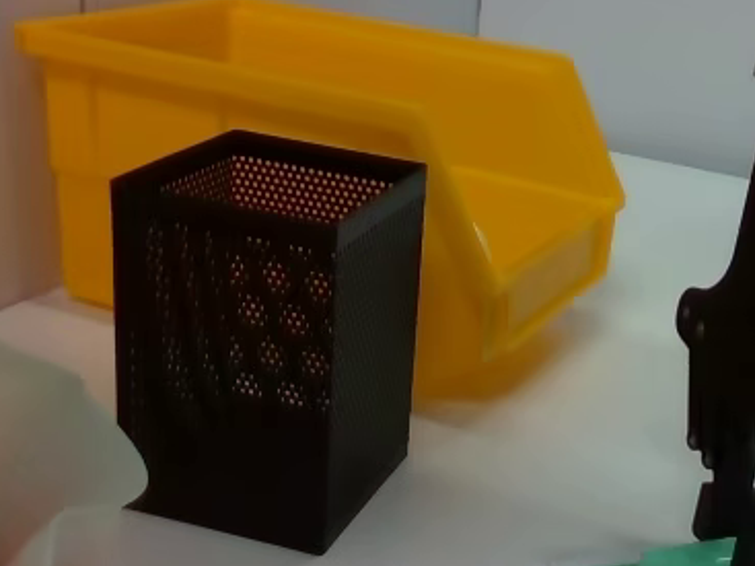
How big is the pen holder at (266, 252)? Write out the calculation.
Physical size ≈ 13.1 cm
Edges: (245, 535), (272, 139)
Size in pixels = √((272 − 245)² + (535 − 139)²) = 397 px
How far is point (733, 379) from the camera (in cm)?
36.4
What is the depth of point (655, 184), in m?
0.825
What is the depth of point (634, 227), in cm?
73.6
